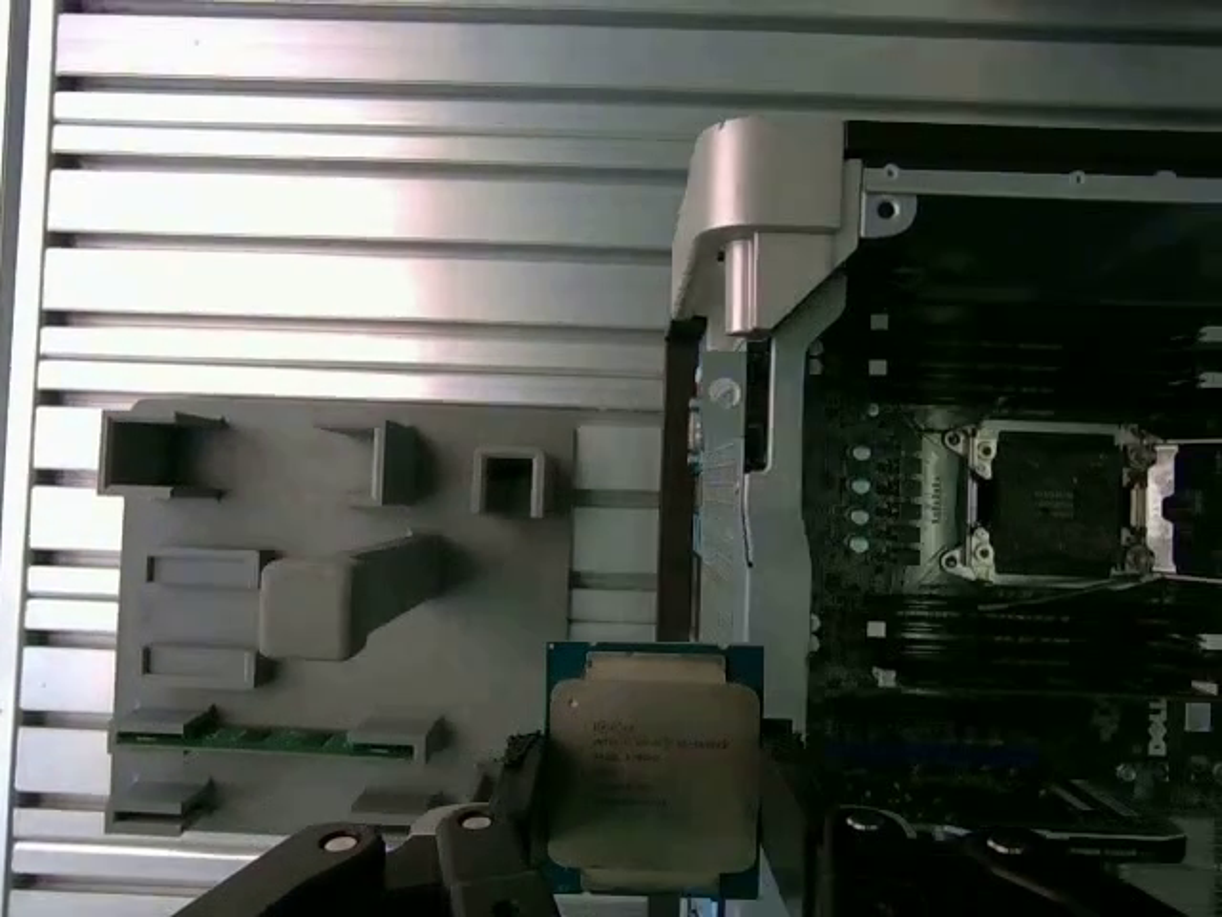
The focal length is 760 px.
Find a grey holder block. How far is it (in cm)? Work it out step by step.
Location: (319, 602)
Endpoints: (343, 555), (360, 649)
Span in the image = sqrt((360 - 343)^2 + (649 - 555)^2) = 96 px
Physical span ≈ 2.9 cm
Depth = focal length * physical span / span in the image = 760 * 2.9 / 96 = 23.0 cm
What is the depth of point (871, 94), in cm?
37.0
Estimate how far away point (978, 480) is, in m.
0.343
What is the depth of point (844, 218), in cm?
20.1
